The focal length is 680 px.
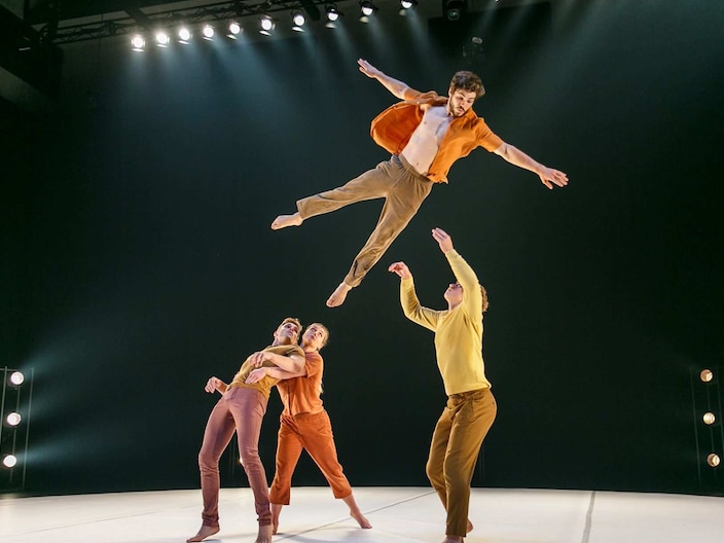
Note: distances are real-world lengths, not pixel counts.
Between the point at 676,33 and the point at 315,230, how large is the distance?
14.3ft

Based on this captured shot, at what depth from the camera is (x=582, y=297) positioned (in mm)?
6906

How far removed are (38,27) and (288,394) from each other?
681cm

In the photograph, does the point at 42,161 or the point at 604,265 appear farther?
the point at 42,161

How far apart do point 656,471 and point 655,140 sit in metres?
3.29

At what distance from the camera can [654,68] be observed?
696cm

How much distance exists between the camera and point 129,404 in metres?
7.67

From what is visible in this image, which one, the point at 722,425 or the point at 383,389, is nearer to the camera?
the point at 722,425

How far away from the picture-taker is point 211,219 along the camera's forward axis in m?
7.98

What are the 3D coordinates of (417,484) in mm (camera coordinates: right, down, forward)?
(590, 2283, 7268)

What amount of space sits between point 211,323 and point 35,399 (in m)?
2.02

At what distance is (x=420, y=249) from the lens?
749 cm

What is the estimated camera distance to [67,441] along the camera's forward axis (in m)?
7.58

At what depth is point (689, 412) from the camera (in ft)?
20.8

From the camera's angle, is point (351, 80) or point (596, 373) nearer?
point (596, 373)

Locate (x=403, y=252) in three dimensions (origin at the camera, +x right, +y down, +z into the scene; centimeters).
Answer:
(46, -21, 751)

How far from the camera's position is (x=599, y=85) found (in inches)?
282

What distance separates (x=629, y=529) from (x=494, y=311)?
3.25 meters

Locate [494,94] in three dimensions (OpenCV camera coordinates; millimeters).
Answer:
(1463, -1962, 7510)

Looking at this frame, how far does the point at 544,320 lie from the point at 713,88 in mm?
2819

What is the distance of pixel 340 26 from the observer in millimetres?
8113
